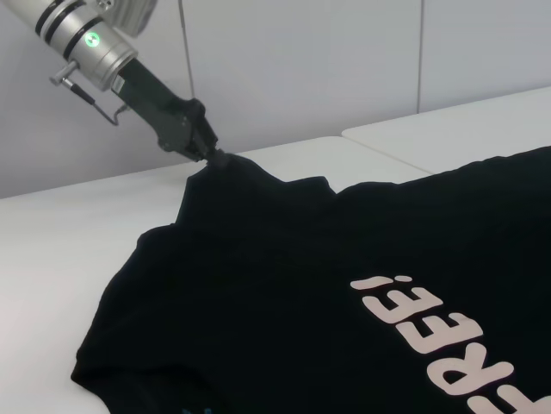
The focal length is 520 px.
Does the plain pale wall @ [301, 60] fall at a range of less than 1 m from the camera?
yes
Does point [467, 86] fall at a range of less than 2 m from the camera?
yes
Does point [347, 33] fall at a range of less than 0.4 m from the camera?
no
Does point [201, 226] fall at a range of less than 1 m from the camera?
yes
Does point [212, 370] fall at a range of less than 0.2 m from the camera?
no
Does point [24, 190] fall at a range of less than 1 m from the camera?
yes
